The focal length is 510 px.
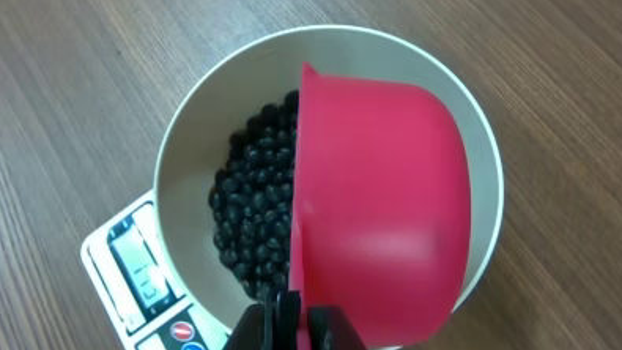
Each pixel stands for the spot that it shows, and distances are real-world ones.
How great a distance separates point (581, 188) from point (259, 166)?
210mm

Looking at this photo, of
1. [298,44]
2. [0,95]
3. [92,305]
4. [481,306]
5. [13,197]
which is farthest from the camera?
[0,95]

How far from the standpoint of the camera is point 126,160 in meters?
0.37

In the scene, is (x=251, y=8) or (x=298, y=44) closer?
(x=298, y=44)

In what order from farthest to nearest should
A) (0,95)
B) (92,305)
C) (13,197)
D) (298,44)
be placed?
(0,95)
(13,197)
(92,305)
(298,44)

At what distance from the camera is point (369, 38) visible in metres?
0.27

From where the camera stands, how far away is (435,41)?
0.38 meters

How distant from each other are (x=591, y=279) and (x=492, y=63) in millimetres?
157

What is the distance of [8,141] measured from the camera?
1.267ft

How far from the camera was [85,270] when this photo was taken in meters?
0.35

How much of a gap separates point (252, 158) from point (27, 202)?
0.19 metres

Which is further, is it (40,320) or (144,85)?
(144,85)

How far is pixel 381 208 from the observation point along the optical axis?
0.439 feet

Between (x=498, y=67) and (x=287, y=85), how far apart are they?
16.2 centimetres

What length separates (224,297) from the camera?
0.858ft

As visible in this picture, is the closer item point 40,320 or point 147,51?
point 40,320

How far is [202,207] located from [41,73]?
0.716 feet

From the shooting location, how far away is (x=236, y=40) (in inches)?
15.42

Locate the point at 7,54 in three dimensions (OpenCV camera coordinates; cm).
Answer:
(-25.3, -10.0, 41.0)

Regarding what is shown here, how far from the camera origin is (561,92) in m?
0.35

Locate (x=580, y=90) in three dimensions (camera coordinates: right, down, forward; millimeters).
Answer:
(186, -59, 354)

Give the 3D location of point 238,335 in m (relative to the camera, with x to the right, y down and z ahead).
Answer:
(-0.011, 0.024, 0.080)

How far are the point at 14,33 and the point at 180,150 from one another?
0.835 feet
